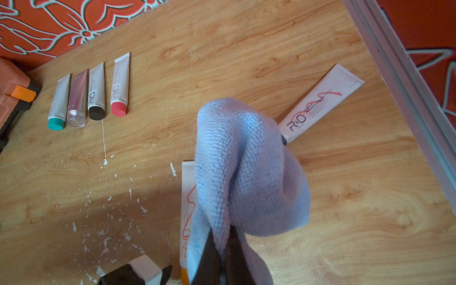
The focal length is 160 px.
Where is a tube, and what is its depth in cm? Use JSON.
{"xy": [339, 83], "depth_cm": 25.2}
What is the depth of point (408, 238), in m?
0.199
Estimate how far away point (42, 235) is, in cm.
35.9
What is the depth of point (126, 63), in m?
0.403
